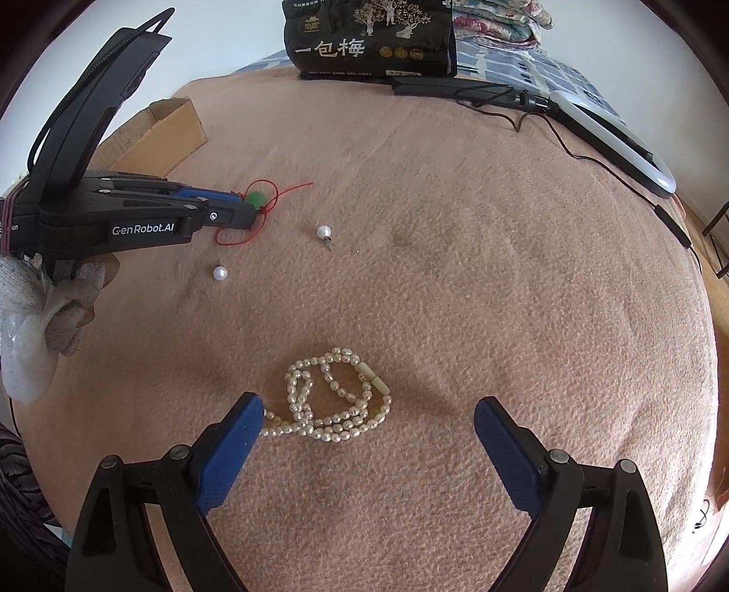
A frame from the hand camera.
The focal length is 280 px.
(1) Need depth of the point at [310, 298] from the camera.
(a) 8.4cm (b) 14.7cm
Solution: (b) 14.7cm
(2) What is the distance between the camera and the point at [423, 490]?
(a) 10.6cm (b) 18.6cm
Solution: (a) 10.6cm
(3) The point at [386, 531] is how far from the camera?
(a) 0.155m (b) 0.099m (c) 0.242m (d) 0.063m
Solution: (b) 0.099m
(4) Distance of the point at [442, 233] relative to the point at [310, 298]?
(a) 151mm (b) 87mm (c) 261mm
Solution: (b) 87mm
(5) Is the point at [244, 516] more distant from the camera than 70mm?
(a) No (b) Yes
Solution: (b) Yes
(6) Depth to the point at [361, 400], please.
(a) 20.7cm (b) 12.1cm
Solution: (b) 12.1cm
